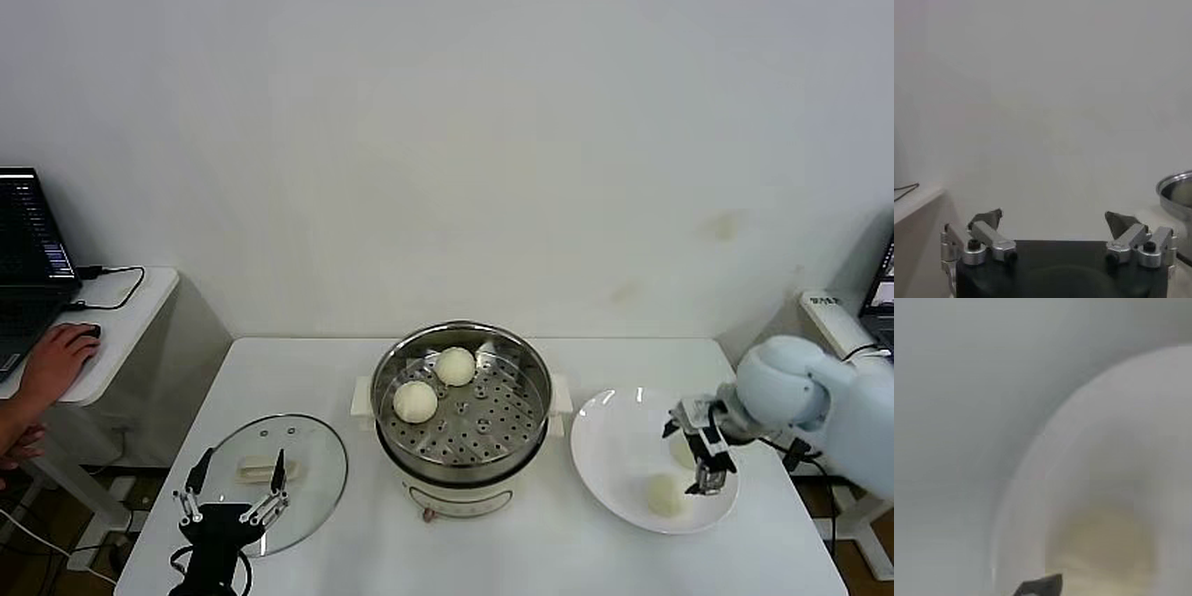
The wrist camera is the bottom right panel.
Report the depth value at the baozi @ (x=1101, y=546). 32.8 cm
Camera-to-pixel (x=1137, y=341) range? 33.5 cm
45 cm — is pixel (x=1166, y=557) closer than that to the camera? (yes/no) yes
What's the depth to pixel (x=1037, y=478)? 32.1 cm
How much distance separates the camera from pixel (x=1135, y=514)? 32.9 cm
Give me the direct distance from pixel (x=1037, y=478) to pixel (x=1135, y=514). 7.6 cm
